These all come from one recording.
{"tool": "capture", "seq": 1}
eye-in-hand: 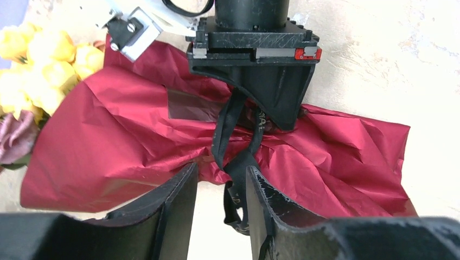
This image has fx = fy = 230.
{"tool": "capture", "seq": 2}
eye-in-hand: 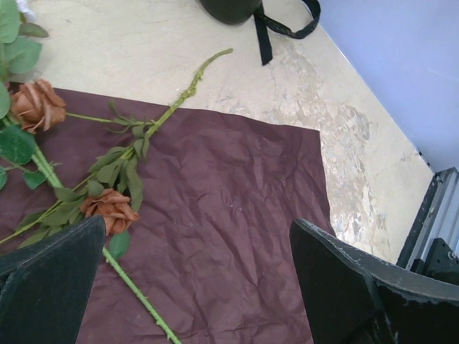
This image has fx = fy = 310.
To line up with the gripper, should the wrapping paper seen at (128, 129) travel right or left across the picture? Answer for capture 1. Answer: Right
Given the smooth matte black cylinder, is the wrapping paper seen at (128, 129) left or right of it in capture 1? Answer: Left
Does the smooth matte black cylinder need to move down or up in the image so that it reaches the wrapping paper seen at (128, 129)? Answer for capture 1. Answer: Down
